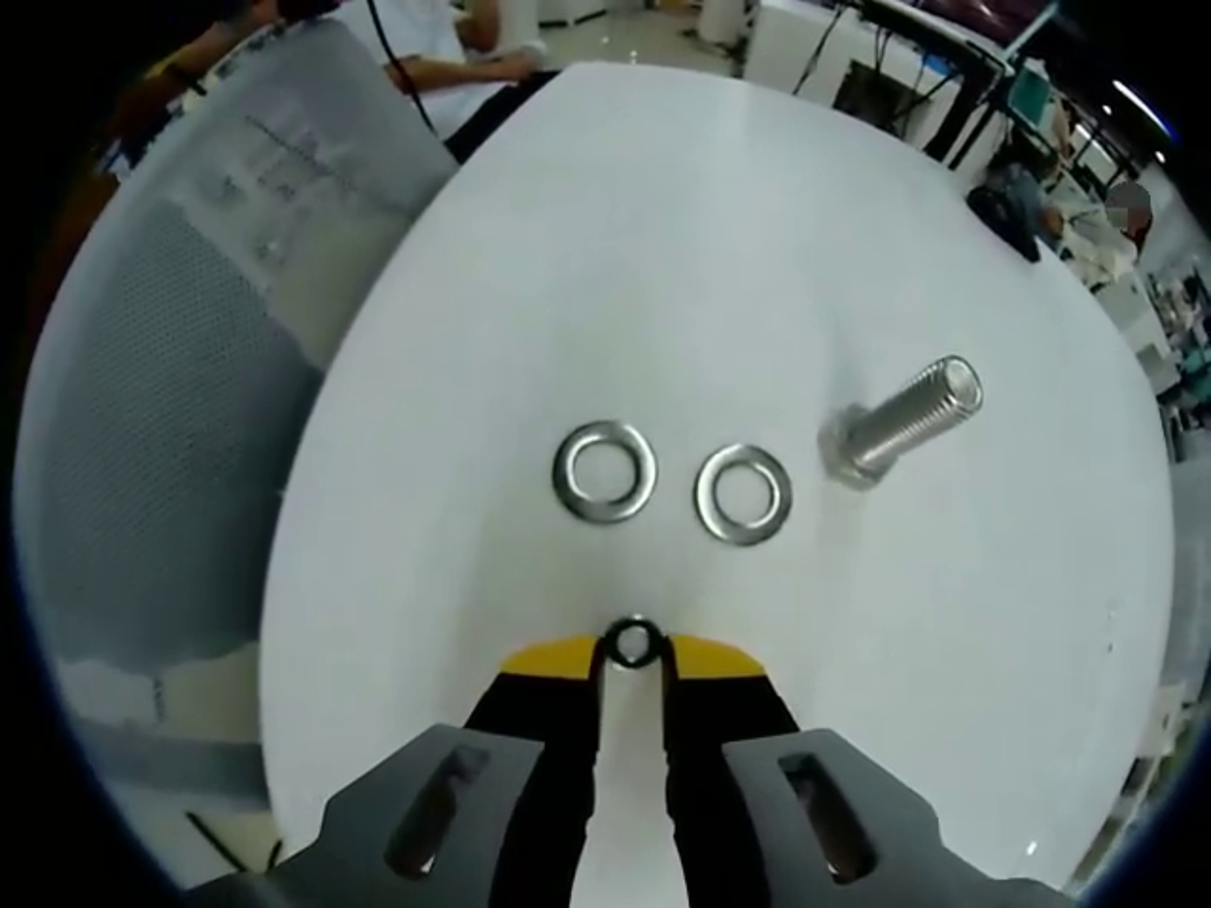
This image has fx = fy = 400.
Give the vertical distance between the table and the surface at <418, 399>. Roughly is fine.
approx. 0 millimeters

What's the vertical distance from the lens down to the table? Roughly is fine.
approx. 133 millimeters

